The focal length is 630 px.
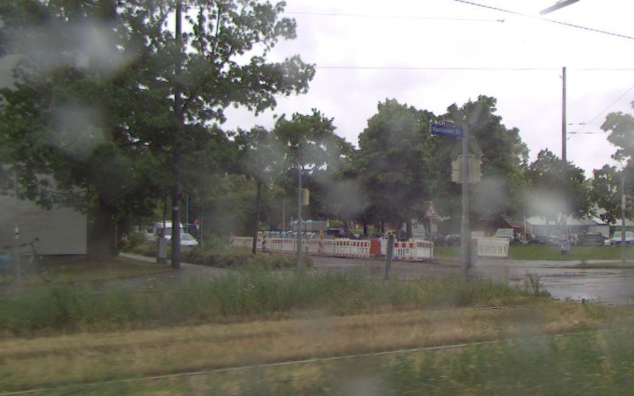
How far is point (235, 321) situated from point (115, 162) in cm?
1042

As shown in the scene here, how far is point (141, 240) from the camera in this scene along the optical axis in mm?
48377

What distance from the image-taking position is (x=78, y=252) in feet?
91.6

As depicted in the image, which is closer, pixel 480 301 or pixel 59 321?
pixel 59 321

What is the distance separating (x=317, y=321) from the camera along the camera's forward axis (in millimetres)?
9528

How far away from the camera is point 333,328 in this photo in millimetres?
8436

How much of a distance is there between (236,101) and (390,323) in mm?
17558

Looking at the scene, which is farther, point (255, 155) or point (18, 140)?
point (255, 155)

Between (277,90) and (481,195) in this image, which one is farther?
(481,195)

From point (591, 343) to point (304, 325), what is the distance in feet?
13.1

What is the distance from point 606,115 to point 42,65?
27.8 metres

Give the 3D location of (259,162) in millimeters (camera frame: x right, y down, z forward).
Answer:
(-2489, -1510, 28318)

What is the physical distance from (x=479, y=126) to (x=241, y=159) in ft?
62.6

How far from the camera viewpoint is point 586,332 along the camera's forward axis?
27.6 ft

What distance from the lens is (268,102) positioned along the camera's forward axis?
2499 cm

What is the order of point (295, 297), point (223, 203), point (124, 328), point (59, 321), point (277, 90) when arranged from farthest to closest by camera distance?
1. point (223, 203)
2. point (277, 90)
3. point (295, 297)
4. point (59, 321)
5. point (124, 328)

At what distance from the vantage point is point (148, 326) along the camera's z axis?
9343 millimetres

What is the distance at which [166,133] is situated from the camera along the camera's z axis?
2080 cm

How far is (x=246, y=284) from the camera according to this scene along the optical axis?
1201 centimetres

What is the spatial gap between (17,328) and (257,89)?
64.2 ft

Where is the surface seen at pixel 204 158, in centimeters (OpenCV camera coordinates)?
(-349, -117, 2031)

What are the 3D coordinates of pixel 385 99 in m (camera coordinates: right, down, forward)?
(5.87, -7.98, 53.30)

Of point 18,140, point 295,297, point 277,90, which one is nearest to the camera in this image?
point 295,297
